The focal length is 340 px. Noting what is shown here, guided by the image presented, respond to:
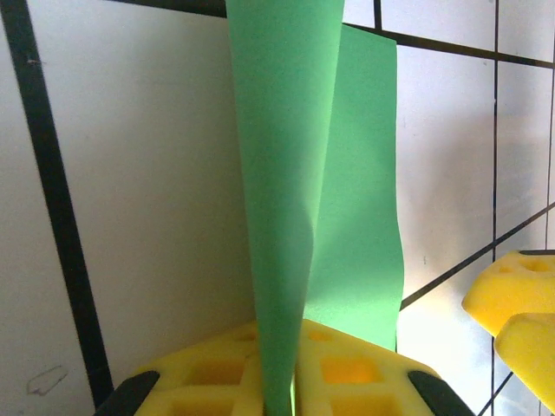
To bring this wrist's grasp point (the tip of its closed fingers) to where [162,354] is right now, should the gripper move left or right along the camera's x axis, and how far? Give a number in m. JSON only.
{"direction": "left", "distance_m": 0.027}

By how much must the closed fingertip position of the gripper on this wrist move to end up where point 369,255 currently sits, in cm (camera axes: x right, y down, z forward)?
(3.1, -1.9, 2.4)

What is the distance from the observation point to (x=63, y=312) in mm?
64

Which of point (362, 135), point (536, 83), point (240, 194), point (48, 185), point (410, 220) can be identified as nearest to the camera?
point (48, 185)

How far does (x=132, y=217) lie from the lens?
70 millimetres

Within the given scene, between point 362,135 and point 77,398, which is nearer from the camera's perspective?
point 77,398

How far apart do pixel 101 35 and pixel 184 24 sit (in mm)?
18

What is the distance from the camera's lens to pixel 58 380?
6.4 cm

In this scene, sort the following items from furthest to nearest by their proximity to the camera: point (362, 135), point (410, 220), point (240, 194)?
point (410, 220)
point (362, 135)
point (240, 194)

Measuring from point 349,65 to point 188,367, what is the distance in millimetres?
94

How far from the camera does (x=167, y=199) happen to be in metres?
0.07

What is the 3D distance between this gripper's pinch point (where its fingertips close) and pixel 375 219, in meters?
0.05

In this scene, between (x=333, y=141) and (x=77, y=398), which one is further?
(x=333, y=141)

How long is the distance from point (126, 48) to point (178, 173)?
0.03m

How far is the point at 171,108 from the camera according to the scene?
0.240ft

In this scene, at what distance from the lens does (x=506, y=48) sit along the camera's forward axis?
0.18 metres

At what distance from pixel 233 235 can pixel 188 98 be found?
34mm

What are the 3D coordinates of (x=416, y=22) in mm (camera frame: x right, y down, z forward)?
(53, -70, 127)

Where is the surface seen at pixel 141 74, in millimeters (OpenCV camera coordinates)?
(-27, -27, 69)

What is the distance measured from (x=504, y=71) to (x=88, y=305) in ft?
0.71

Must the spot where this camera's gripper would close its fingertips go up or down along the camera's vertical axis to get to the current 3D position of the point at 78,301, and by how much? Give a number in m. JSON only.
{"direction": "up", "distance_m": 0.017}

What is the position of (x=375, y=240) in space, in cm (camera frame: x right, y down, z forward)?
(3.5, 1.1, 12.0)

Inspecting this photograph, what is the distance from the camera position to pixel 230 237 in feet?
0.28

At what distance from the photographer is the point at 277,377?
6.1 cm

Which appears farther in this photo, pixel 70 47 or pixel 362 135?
pixel 362 135

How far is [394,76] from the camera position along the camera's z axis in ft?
0.39

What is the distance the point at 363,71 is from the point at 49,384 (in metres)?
0.11
